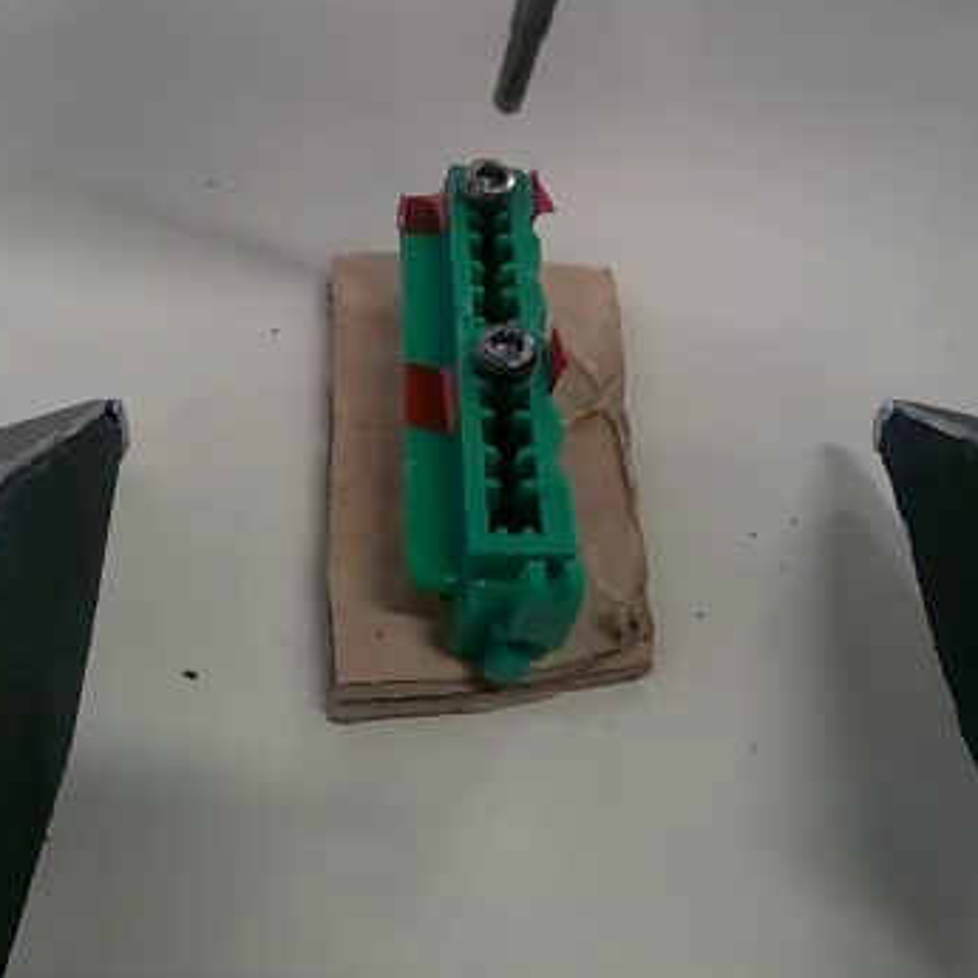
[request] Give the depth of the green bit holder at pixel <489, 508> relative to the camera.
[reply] about 8.7 centimeters
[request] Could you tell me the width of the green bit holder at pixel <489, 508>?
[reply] about 1.3 centimeters
